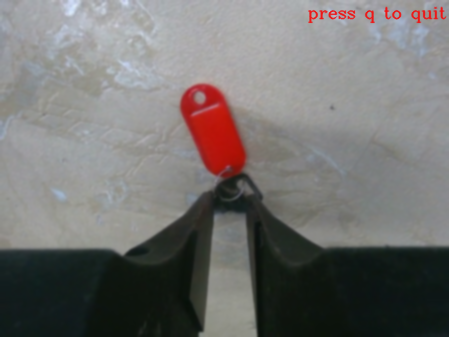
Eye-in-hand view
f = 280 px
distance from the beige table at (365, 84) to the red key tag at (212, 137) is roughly 7.6cm
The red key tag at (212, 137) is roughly 2.2cm across.
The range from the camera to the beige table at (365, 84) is 12.7cm.
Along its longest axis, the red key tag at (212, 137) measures 4.9cm.
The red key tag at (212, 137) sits 13.3cm from the camera.
